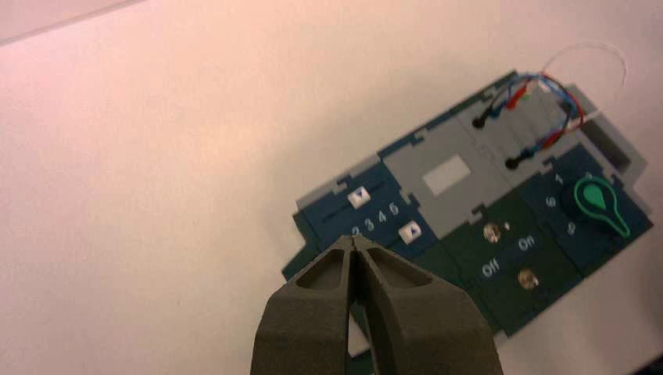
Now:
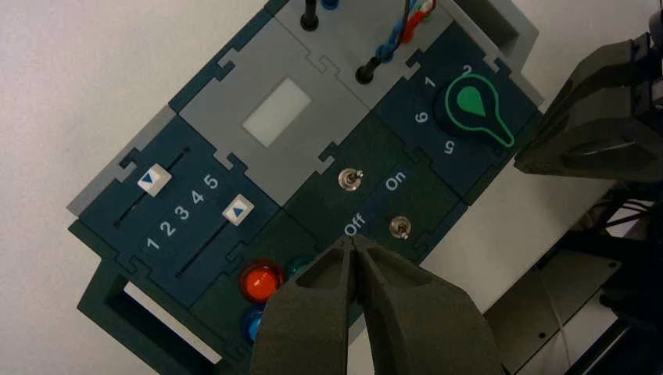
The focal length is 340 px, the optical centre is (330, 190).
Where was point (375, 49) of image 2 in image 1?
[521, 149]
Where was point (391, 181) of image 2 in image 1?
[523, 242]
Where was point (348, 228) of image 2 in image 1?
[485, 268]
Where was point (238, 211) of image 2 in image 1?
[413, 230]
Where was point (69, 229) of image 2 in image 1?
[293, 216]
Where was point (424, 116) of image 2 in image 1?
[552, 201]
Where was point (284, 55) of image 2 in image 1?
[457, 140]
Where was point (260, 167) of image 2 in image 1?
[429, 207]
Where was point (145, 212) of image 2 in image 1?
[344, 218]
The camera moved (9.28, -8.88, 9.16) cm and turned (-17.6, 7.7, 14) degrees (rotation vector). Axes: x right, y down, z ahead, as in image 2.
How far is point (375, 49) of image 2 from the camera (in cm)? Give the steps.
Same point in image 1: (521, 149)
Lens distortion: small
Without the rotation = (521, 149) rotated by (17.6, -7.7, -14) degrees = (453, -1)
Disparity in x = 453 − 375 = 78 px
Pixels from centre = 453 − 330 = 123 px
Depth = (focal length × move right − pixels from centre × move ahead) / disparity = (340 × 9.28 − 123 × 9.16) / 78 = (3155.2 − 1126.68) / 78 = 2028.52 / 78 = 26.0 cm
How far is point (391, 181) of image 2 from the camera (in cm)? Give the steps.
Same point in image 1: (523, 242)
Lens distortion: small
Without the rotation = (523, 242) rotated by (17.6, -7.7, -14) degrees = (464, 97)
Disparity in y = 97 − 181 = -84 px
Pixels from centre = 97 − 190 = -93 px
Depth = (focal length × move down − pixels from centre × move ahead) / disparity = (340 × (-8.88) − (-93) × 9.16) / (-84) = (-3019.2 − (-851.88)) / (-84) = -2167.32 / (-84) = 25.8 cm
